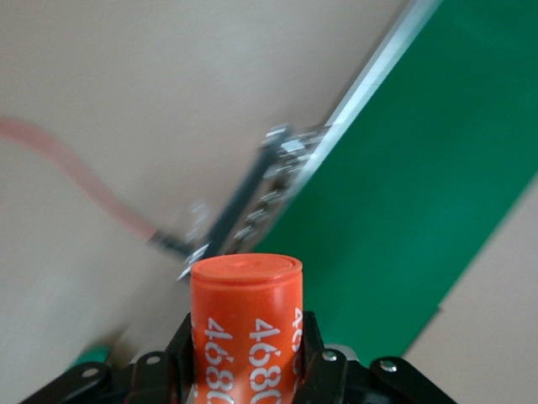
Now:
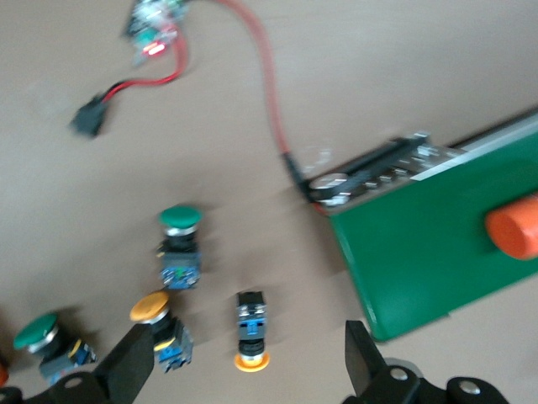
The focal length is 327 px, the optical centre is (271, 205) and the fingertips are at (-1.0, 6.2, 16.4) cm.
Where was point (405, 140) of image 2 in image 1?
[265, 146]
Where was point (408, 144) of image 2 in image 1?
[271, 149]
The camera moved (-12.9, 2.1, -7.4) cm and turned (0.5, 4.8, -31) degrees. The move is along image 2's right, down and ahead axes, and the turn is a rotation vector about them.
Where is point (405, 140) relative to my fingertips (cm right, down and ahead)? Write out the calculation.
In image 1: (265, 146)
Lens distortion: small
With the camera's turn undone = (265, 146) rotated by (-0.5, -4.8, 31) degrees = (269, 147)
Disparity in x = 269 - 405 = -136 px
Pixels from centre = 269 - 271 = -2 px
Depth = (focal length × move right - pixels from centre × move ahead) / disparity = (327 × (-12.9) - (-2) × (-7.4)) / (-136) = (-4218.3 - 14.8) / (-136) = -4233.1 / (-136) = 31.1 cm
Right of the camera = (x - centre x) × depth / focal length = (405 - 271) × 31.1 / 327 = 12.7 cm
Down from the camera = (y - centre y) × depth / focal length = (140 - 205) × 31.1 / 327 = -6.2 cm
From the fingertips = (right, down, depth) - fingertips = (12.7, -6.2, 31.1) - (-1.0, 6.2, 16.4) = (13.7, -12.4, 14.7) cm
Between the fingers? no
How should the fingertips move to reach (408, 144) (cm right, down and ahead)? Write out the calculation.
In image 1: (271, 149)
Lens distortion: small
With the camera's turn undone = (271, 149) rotated by (-0.5, -4.8, 31) degrees = (273, 153)
Disparity in x = 273 - 408 = -135 px
Pixels from centre = 273 - 271 = 2 px
Depth = (focal length × move right - pixels from centre × move ahead) / disparity = (327 × (-12.9) - 2 × (-7.4)) / (-135) = (-4218.3 - (-14.8)) / (-135) = -4203.5 / (-135) = 31.1 cm
Right of the camera ≈ 13.2 cm
Down from the camera ≈ -5.9 cm
From the fingertips = (right, down, depth) - fingertips = (13.2, -5.9, 31.1) - (-1.0, 6.2, 16.4) = (14.2, -12.1, 14.7) cm
Between the fingers? no
